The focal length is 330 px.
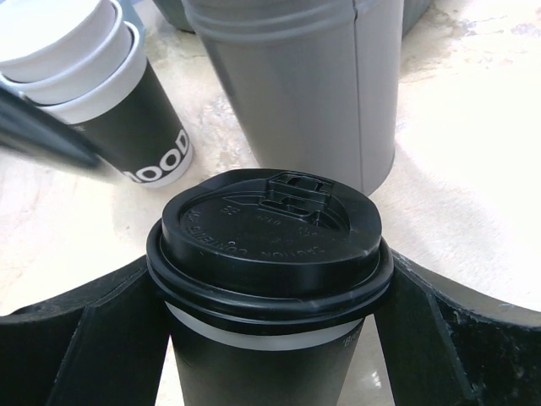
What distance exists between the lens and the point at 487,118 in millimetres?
248

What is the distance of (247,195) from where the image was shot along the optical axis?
0.139 m

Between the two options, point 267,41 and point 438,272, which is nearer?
point 267,41

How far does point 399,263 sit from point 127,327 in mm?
87

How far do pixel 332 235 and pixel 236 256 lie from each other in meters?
0.036

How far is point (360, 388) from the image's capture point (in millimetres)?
181

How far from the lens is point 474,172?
22.8cm

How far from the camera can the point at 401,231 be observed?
220 mm

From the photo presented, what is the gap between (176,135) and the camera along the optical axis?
27.0 centimetres

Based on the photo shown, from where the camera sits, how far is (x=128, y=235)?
276 mm

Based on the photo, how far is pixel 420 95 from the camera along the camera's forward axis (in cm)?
27.5

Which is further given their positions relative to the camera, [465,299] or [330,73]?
[330,73]

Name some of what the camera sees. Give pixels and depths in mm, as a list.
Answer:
- grey cup [296,85]: 153 mm

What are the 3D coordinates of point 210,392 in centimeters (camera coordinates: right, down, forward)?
(-2.2, 6.2, 11.2)

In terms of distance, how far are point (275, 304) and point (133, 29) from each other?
0.218 metres

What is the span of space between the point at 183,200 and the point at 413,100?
228mm

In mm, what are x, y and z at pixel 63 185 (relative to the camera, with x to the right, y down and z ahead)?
(-214, -23, 330)

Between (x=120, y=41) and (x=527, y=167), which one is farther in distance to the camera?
(x=527, y=167)
